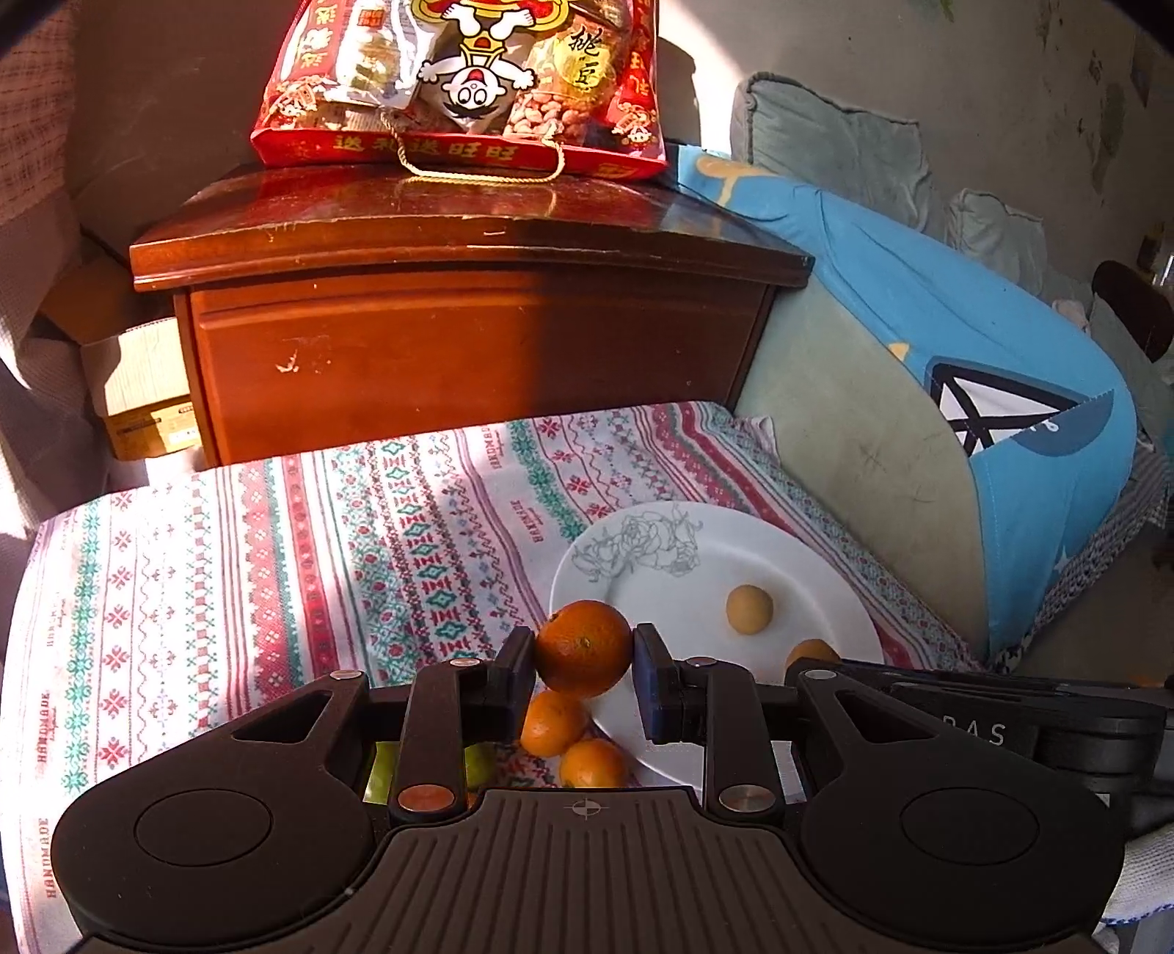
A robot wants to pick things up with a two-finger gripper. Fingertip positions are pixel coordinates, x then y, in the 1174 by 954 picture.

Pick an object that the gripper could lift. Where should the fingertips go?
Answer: [[701, 591], [786, 644]]

